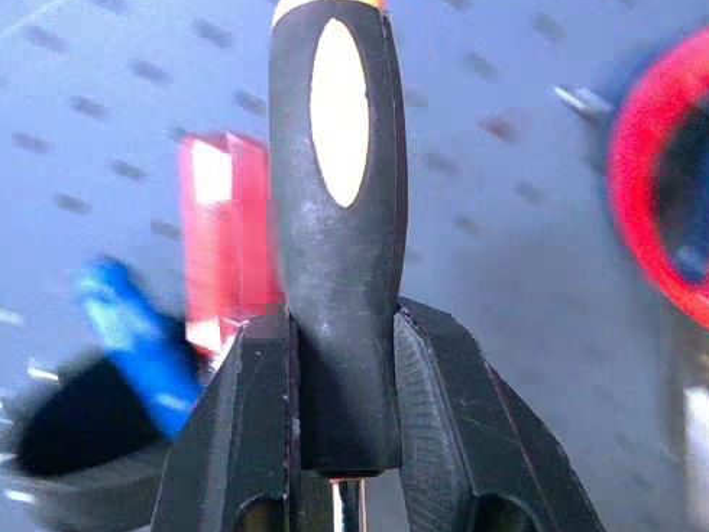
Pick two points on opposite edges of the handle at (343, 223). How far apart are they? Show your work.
True size ≈ 2.1 cm
Edges: (275, 226), (405, 221)
Size in pixels = √((405 - 275)² + (226 - 221)²) = 130 px
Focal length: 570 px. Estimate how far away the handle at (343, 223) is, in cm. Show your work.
Depth = focal length · true size / size in pixels = 570 · 2.1 / 130 = 9.2 cm
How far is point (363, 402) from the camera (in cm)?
8.7
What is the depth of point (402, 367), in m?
0.09
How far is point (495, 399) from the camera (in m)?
0.07
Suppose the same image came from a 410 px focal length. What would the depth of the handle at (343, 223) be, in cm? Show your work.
Depth = focal length · true size / size in pixels = 410 · 2.1 / 130 = 6.6 cm
